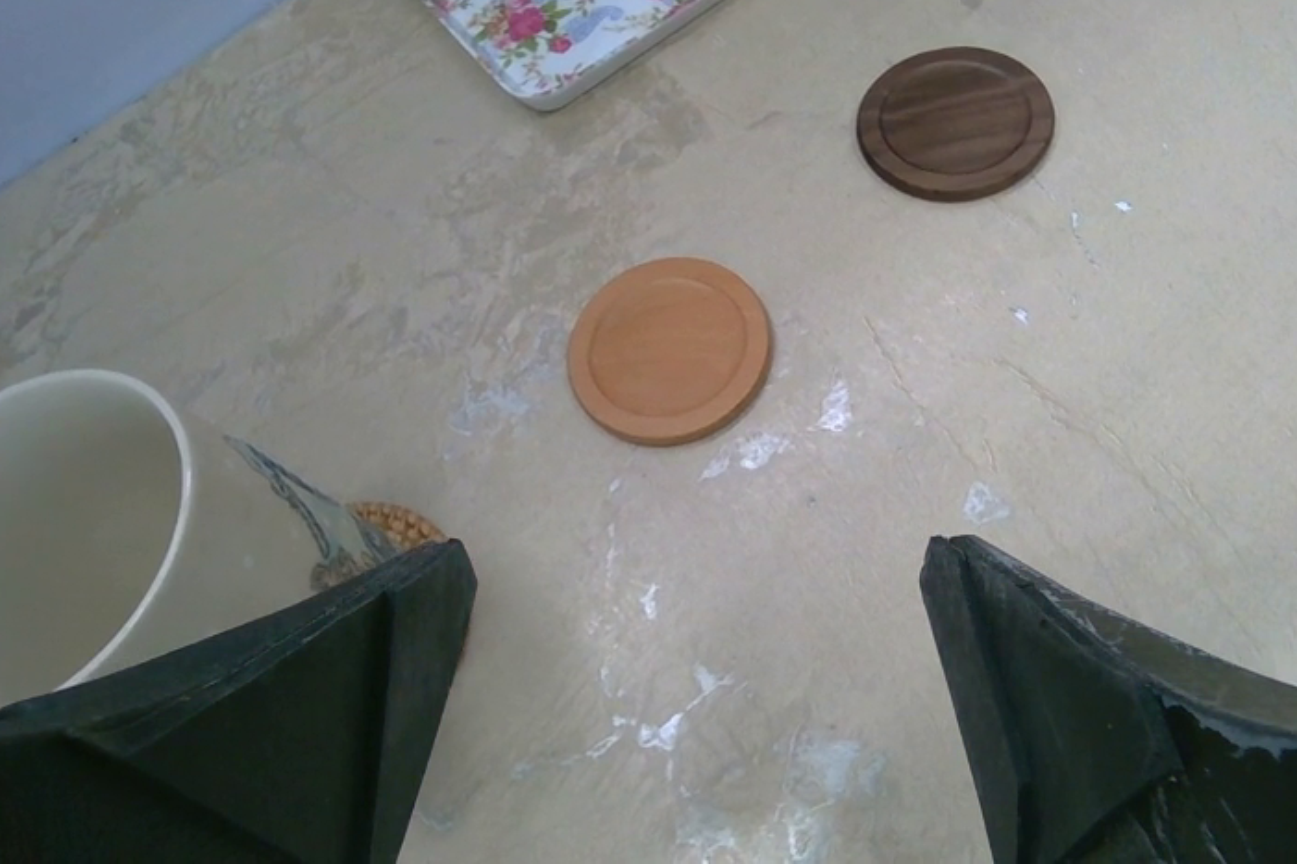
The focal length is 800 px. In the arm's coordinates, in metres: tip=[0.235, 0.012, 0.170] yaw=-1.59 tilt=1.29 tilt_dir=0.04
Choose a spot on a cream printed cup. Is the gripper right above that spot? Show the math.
Cream printed cup: at (139, 535)
Going straight down, the gripper lands at: (801, 683)
Offset right in the image ≈ -0.196 m
Offset up in the image ≈ 0.034 m
Image right, in the arm's axes = (cos(yaw), sin(yaw)) = (cos(-1.59), sin(-1.59)) = (-0.019, -1.000)
Image up, in the arm's axes = (-sin(yaw), cos(yaw)) = (1.000, -0.019)
Move = offset right · image right + offset up · image up = -0.196 · (-0.019, -1.000) + 0.034 · (1.000, -0.019) = (0.038, 0.195) m
Target = tip + move = (0.235, 0.012) + (0.038, 0.195) = (0.273, 0.207) m
Distance to move = √(0.038² + 0.195²) = 0.199 m
Lined up (within 0.02 m)? 0.199 ≥ 0.02, so no
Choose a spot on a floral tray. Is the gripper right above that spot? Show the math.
Floral tray: at (554, 30)
Going straight down, the gripper lands at: (801, 683)
Offset right in the image ≈ -0.127 m
Offset up in the image ≈ 0.350 m
Image right, in the arm's axes = (cos(yaw), sin(yaw)) = (cos(-1.59), sin(-1.59)) = (-0.019, -1.000)
Image up, in the arm's axes = (-sin(yaw), cos(yaw)) = (1.000, -0.019)
Move = offset right · image right + offset up · image up = -0.127 · (-0.019, -1.000) + 0.350 · (1.000, -0.019) = (0.352, 0.120) m
Target = tip + move = (0.235, 0.012) + (0.352, 0.120) = (0.587, 0.132) m
Distance to move = √(0.352² + 0.120²) = 0.372 m
Lined up (within 0.02 m)? 0.372 ≥ 0.02, so no
